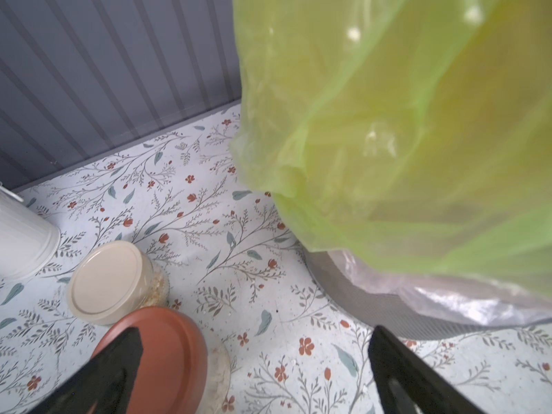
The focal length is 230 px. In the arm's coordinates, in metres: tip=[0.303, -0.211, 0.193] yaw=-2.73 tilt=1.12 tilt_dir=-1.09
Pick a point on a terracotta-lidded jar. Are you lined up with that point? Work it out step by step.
Terracotta-lidded jar: at (159, 357)
Going straight down, the gripper lands at: (278, 371)
Offset right in the picture ≈ -0.075 m
Offset up in the picture ≈ 0.001 m
Picture right, in the arm's axes = (cos(yaw), sin(yaw)) = (cos(-2.73), sin(-2.73)) = (-0.916, -0.400)
Picture up, in the arm's axes = (-sin(yaw), cos(yaw)) = (0.400, -0.916)
Move = offset right × picture right + offset up × picture up = -0.075 × (-0.916, -0.400) + 0.001 × (0.400, -0.916) = (0.069, 0.029) m
New position = tip + move = (0.303, -0.211) + (0.069, 0.029) = (0.372, -0.182) m
Distance to move = √(0.069² + 0.029²) = 0.075 m
Lined up (within 0.02 m)? 0.075 ≥ 0.02, so no
